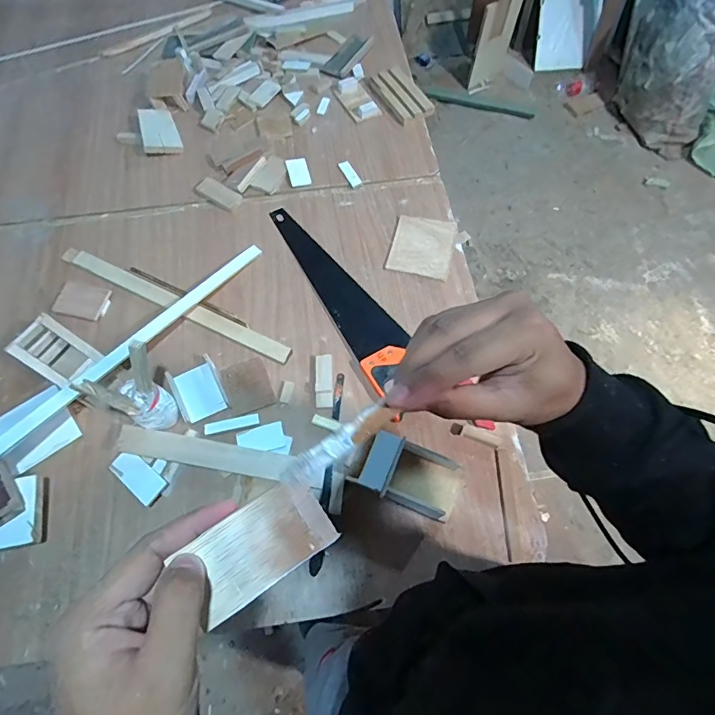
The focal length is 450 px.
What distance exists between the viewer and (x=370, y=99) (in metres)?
1.072

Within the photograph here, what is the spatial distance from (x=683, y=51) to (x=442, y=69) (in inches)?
41.38

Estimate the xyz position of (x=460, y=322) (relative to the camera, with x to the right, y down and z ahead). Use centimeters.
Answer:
(5.8, -2.0, 25.7)

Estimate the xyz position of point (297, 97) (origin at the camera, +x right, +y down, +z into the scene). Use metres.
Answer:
(-0.144, -0.620, 1.084)

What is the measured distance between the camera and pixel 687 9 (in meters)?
1.884

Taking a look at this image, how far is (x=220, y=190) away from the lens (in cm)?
94.3

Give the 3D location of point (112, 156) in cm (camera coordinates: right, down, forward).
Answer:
(-54.8, -45.1, 101.2)

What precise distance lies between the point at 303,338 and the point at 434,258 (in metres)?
0.299

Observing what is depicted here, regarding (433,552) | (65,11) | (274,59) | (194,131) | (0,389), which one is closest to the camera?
(433,552)

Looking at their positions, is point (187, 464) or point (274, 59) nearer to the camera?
point (187, 464)

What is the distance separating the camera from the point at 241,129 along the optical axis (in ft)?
3.449

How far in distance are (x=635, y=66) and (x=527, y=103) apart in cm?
45.3

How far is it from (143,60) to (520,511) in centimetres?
136.2

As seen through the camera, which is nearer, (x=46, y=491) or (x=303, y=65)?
(x=46, y=491)

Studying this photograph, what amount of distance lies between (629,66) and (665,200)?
2.304 feet

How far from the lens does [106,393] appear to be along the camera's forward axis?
24.40 inches

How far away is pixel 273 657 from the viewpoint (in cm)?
124.1

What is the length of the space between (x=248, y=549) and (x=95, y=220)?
934mm

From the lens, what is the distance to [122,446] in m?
0.711

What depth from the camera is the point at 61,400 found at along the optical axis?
2.440 feet

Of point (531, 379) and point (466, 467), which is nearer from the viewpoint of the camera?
point (531, 379)

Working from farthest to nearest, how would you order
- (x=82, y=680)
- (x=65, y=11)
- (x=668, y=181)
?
(x=668, y=181) → (x=65, y=11) → (x=82, y=680)

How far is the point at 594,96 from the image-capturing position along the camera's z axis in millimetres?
2239
